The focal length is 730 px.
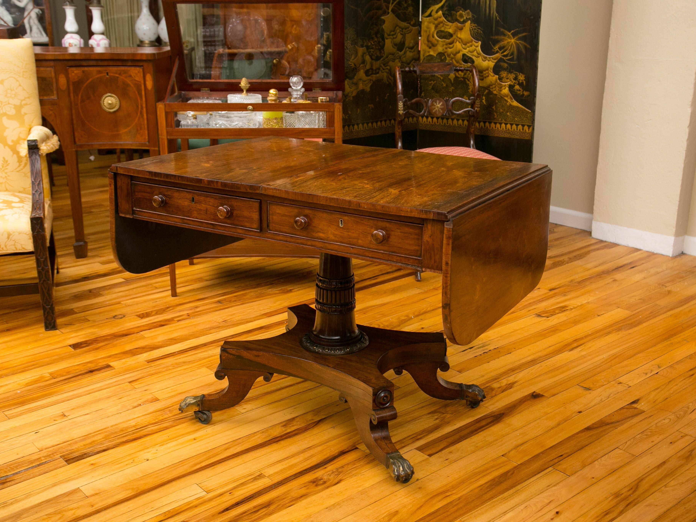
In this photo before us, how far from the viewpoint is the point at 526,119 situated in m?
4.48

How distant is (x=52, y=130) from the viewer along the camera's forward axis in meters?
5.72

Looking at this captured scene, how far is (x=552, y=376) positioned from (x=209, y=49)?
225 cm

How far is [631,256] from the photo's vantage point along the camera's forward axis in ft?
12.7

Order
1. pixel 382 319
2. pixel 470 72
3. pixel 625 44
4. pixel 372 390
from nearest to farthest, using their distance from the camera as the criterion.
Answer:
pixel 372 390 → pixel 382 319 → pixel 625 44 → pixel 470 72

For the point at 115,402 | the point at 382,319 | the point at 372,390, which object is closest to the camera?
the point at 372,390

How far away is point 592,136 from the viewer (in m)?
4.27

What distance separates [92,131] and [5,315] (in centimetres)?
115

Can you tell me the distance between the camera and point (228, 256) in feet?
10.5

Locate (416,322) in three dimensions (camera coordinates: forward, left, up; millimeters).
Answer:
(3010, -284, -256)

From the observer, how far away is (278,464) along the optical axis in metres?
2.03

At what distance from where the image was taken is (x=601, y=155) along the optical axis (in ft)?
13.4

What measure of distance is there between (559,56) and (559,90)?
20 cm

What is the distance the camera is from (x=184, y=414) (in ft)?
7.55

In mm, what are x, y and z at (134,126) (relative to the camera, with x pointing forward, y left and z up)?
(3819, 1118, 703)

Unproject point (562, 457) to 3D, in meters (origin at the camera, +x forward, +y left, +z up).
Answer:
(2.05, -0.61, -0.56)

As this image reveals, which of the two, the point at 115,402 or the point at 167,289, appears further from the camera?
the point at 167,289

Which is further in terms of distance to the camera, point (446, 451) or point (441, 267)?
point (446, 451)

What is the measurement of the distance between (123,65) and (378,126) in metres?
1.91

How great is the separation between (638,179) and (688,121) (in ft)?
1.34

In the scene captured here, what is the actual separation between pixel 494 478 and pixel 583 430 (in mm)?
406

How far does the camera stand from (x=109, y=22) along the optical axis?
19.5ft

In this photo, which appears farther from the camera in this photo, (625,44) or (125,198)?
(625,44)
